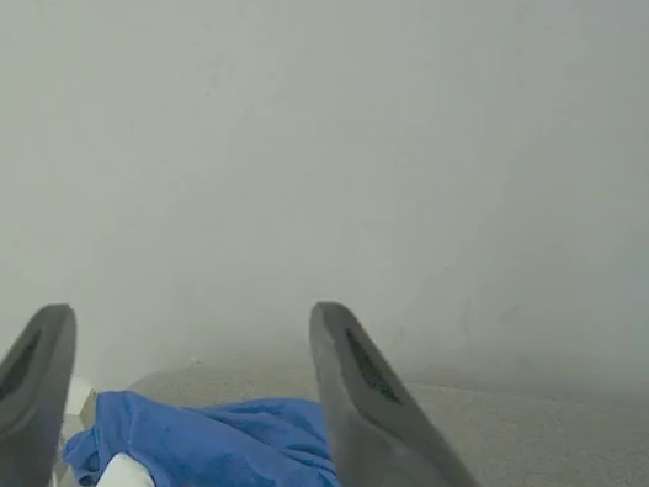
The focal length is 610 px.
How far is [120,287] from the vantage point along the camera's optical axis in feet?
2.10

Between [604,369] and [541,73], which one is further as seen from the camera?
[604,369]

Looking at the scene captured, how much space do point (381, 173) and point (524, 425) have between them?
0.702 ft

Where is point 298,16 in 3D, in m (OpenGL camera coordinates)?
(-0.019, 0.160, -0.434)

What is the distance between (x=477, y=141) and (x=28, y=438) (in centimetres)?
44.0

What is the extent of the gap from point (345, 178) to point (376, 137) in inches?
1.76

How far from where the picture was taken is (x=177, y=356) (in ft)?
2.27

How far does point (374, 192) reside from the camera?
0.52 metres

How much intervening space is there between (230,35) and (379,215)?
191 mm

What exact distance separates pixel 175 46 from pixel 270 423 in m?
0.29

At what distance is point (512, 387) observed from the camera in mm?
631

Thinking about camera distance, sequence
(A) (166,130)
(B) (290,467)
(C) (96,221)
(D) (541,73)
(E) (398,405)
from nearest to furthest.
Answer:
1. (E) (398,405)
2. (B) (290,467)
3. (D) (541,73)
4. (A) (166,130)
5. (C) (96,221)

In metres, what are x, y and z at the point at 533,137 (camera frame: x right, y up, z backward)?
(0.146, 0.076, -0.468)

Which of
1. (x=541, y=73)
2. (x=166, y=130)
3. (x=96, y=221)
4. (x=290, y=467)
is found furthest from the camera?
(x=96, y=221)

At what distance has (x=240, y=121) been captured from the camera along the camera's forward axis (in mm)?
494

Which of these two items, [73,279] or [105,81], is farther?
[73,279]

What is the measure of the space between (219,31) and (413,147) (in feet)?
0.56

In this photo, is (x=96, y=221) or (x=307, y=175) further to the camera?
(x=96, y=221)

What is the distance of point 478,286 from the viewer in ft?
1.84

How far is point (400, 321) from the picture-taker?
0.60 m

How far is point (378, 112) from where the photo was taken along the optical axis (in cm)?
47.3

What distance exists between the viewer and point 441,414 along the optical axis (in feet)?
1.58

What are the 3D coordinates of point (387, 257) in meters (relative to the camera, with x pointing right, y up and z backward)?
(0.052, -0.012, -0.556)
